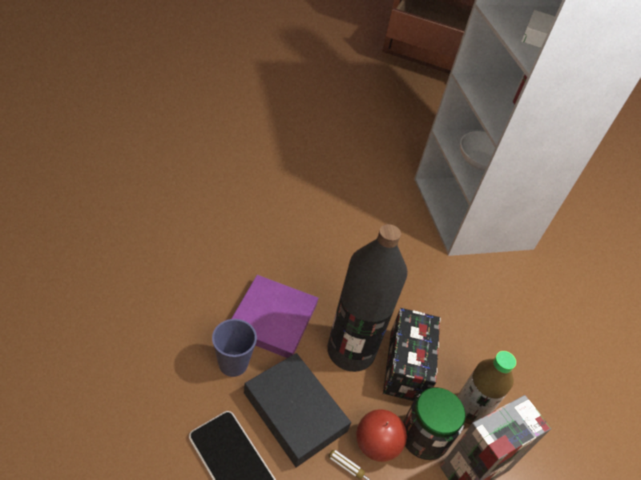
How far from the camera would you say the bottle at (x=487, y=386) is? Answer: 886 millimetres
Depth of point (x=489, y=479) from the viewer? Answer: 880 millimetres
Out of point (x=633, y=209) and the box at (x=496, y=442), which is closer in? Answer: the box at (x=496, y=442)
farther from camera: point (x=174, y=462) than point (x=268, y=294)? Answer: no
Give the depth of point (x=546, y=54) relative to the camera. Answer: 876 millimetres
